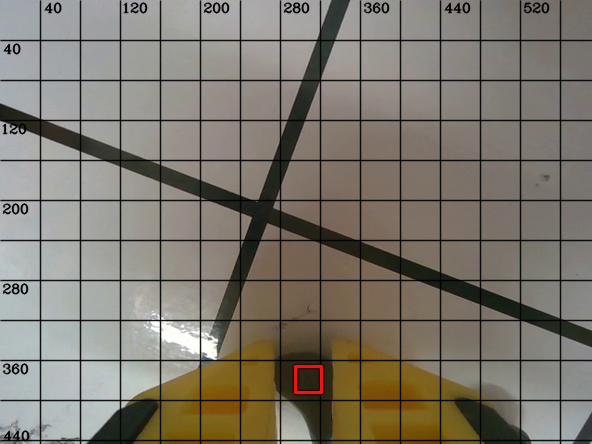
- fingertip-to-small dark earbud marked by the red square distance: 0.6 cm
